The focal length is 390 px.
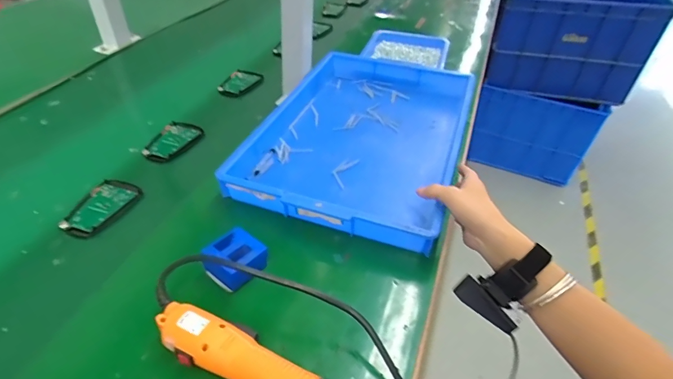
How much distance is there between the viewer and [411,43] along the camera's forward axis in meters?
0.906

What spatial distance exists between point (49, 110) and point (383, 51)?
0.664 meters

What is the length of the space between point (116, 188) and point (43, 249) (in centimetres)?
11.2

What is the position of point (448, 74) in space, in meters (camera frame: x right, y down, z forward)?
(0.211, -0.217, 0.741)

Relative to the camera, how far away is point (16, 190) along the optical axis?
531 millimetres

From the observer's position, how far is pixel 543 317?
39.2 centimetres

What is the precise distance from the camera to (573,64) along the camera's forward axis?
4.796ft

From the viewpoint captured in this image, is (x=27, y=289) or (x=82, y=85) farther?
(x=82, y=85)

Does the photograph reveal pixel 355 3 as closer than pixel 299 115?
No

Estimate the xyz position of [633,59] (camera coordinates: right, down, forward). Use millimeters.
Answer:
(1068, -467, 1419)

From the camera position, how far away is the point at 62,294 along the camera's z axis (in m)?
0.430

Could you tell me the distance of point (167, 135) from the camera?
0.637 metres

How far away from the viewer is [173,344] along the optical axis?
351 millimetres

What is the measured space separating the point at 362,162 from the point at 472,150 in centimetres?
131.6

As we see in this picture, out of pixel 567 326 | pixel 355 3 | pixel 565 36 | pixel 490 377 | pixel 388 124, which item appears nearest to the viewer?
pixel 567 326

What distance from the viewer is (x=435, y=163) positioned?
56.3 centimetres

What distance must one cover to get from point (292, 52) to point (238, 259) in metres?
0.400

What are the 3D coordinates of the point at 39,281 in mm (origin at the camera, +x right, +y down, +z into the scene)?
(-330, 102, 438)

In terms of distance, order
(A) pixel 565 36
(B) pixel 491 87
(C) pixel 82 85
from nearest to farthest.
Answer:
(C) pixel 82 85
(A) pixel 565 36
(B) pixel 491 87

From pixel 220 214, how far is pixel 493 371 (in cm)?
89.0

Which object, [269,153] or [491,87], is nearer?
[269,153]

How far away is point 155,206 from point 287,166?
185mm

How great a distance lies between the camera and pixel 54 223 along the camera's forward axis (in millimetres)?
492
